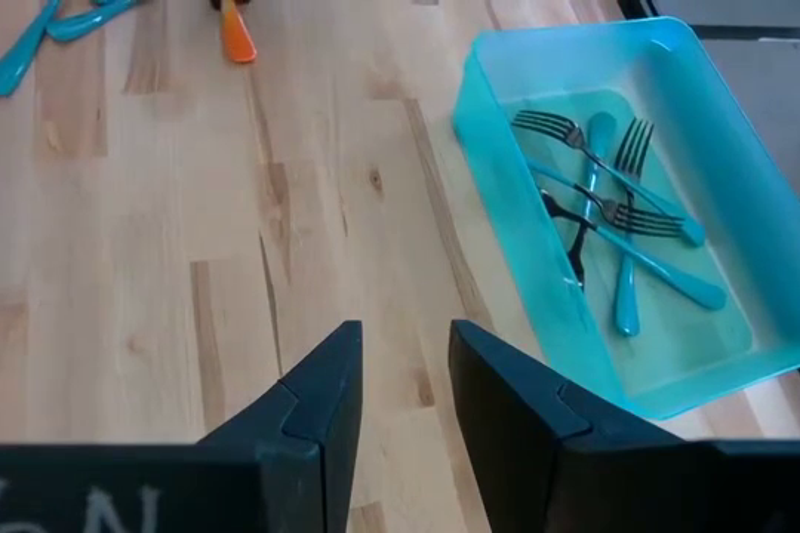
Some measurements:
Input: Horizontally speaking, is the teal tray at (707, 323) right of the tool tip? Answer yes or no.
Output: yes
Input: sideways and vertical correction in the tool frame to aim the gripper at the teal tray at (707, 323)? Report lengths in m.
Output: Aligning the claw with the teal tray at (707, 323) in the gripper's own frame takes 0.230 m right and 0.103 m down.
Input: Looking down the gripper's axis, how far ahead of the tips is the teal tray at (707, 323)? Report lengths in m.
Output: In the gripper's forward direction, the gap from the tips to the teal tray at (707, 323) measures 0.209 m.
